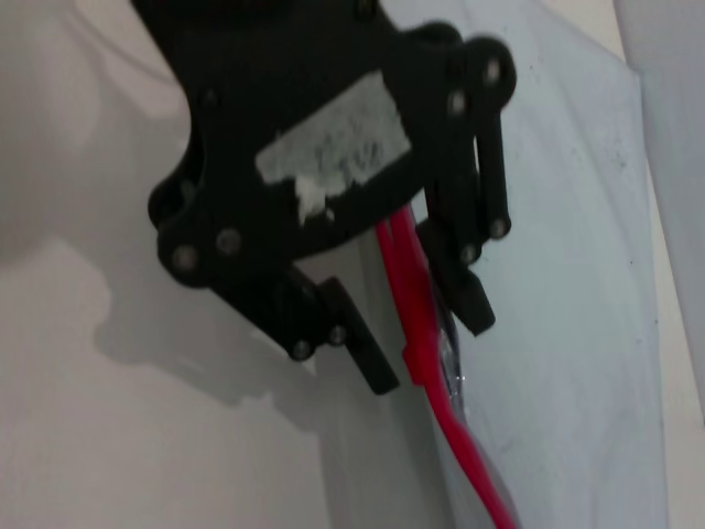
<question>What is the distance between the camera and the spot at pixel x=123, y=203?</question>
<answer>approx. 8.7 inches</answer>
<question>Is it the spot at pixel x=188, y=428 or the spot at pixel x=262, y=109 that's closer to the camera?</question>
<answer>the spot at pixel x=262, y=109</answer>
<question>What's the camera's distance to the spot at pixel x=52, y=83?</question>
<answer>approx. 8.4 inches</answer>
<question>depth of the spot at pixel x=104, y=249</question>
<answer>approx. 8.4 inches</answer>
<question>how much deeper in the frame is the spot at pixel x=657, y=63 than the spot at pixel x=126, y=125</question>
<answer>approx. 8.8 inches</answer>
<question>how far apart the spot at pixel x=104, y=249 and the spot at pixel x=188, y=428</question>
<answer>approx. 2.5 inches</answer>
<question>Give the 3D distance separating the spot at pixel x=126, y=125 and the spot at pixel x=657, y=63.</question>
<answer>approx. 14.4 inches</answer>
